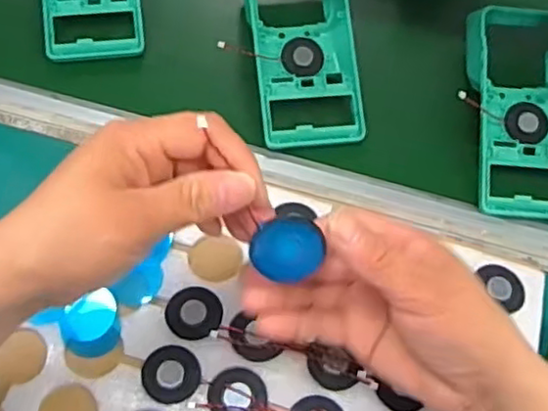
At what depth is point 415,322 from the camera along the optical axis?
30.0 cm

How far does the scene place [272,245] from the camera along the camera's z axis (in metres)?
0.299

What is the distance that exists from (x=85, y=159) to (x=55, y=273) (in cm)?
4.8

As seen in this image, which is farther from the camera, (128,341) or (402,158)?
(402,158)

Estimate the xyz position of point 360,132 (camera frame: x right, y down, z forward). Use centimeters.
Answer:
(7.0, -5.9, 52.9)

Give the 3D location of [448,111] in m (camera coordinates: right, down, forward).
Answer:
(0.154, -0.083, 0.580)

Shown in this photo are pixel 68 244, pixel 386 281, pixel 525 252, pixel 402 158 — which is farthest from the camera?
pixel 402 158

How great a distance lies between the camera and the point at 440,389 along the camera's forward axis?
1.034 feet

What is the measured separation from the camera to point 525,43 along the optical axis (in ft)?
1.997

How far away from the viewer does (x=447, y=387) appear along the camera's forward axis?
312 mm

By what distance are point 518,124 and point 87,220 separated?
384 mm

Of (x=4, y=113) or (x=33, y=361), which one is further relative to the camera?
(x=4, y=113)

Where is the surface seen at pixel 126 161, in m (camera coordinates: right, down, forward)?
(-0.061, -0.018, 0.272)

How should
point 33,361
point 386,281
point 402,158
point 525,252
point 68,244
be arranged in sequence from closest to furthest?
point 68,244, point 386,281, point 33,361, point 525,252, point 402,158

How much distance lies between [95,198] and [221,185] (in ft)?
0.179

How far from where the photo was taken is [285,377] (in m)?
0.389

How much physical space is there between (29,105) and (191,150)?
11.86 inches

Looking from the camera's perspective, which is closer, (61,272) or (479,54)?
(61,272)

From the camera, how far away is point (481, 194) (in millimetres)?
506

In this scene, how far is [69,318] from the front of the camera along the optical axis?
398 millimetres

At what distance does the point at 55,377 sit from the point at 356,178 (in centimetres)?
26.9

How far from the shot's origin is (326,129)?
0.527 metres

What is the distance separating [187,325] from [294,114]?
0.212 m
